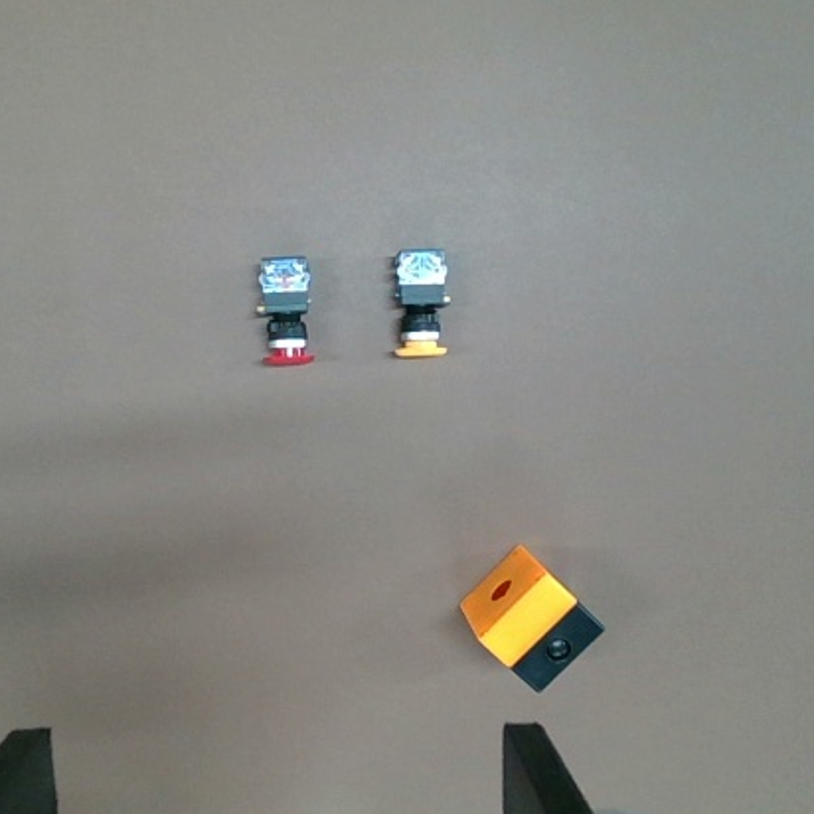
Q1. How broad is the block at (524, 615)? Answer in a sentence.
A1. I'd put it at 3.5in.

